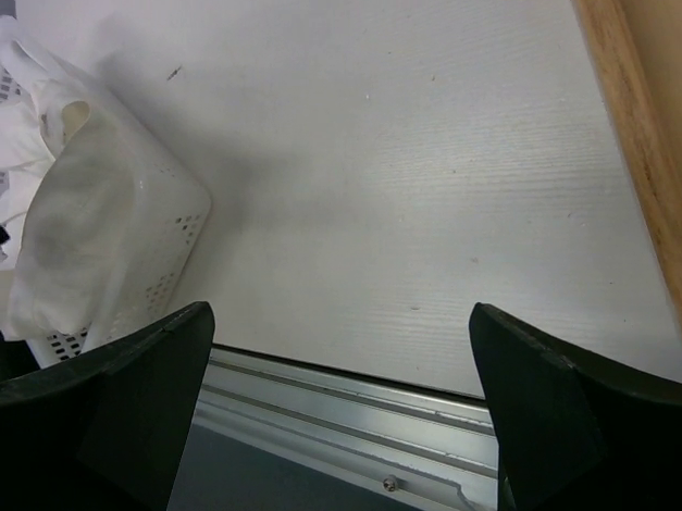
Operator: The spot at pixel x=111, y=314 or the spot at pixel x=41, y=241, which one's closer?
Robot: spot at pixel x=41, y=241
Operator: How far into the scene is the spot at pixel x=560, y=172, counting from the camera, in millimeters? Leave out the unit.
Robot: 257
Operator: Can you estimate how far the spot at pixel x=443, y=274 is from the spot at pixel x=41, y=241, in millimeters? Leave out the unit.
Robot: 306
